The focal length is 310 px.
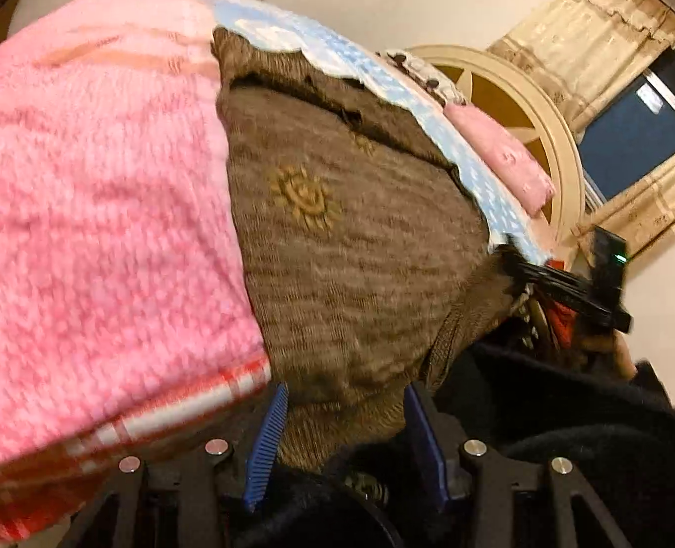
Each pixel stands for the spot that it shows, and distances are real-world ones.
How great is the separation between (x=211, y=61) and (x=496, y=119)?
5.679 ft

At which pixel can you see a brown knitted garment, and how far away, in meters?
(355, 245), 0.180 meters

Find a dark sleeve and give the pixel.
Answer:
(589, 464)

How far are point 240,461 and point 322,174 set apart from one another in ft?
0.583

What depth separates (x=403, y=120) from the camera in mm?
415

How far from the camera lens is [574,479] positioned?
0.151 feet

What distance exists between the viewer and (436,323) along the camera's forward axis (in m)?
0.207

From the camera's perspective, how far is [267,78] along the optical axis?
0.748 feet

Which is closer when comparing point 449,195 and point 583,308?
point 583,308

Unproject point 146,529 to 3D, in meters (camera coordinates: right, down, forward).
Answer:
(-0.043, 0.054, 0.039)

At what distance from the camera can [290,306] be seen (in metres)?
0.134

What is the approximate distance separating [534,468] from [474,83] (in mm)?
2020

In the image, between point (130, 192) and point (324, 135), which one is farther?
point (324, 135)

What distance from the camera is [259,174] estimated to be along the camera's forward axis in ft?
0.519

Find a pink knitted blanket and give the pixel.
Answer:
(82, 216)

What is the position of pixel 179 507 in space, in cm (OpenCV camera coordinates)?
(-3.4, 4.8, 4.4)

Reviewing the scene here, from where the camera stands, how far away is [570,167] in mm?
1120

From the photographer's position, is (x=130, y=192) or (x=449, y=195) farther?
(x=449, y=195)

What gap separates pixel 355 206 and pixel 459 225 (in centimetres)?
16.8

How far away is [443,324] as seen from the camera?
0.213 metres
